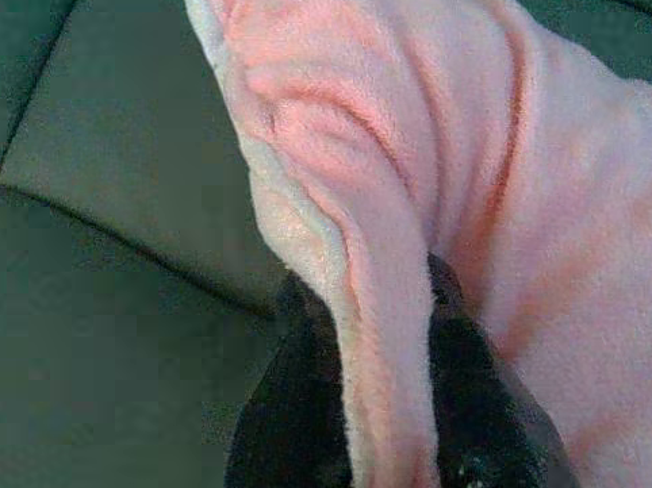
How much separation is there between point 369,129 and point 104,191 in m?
0.16

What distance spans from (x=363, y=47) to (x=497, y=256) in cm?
4.5

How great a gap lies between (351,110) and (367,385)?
49 mm

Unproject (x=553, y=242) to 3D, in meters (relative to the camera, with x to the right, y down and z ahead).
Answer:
(0.042, 0.000, 0.100)

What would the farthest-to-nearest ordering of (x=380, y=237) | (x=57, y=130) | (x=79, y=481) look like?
(x=57, y=130)
(x=79, y=481)
(x=380, y=237)

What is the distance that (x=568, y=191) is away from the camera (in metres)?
0.10

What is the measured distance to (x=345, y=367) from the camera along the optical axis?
60mm

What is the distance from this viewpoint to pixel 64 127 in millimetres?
219

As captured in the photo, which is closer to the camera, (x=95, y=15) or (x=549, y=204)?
(x=549, y=204)

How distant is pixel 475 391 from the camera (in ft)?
0.20

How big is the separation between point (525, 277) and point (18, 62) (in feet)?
0.72

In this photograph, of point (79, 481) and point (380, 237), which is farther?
point (79, 481)

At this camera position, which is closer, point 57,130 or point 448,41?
point 448,41

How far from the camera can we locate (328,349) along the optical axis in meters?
0.06

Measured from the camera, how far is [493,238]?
10.1 centimetres

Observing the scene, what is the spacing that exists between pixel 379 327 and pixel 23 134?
20.5cm

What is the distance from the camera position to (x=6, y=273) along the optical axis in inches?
7.75

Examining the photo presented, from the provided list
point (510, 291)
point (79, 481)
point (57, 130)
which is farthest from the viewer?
point (57, 130)

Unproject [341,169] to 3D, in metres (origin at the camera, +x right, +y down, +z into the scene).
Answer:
(0.002, -0.010, 0.077)

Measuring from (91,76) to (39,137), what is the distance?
3.4 centimetres

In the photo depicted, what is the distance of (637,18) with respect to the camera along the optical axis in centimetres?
34.9

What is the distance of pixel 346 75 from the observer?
9.4 cm

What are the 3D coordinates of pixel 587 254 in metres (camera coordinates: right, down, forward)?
(0.048, 0.002, 0.098)
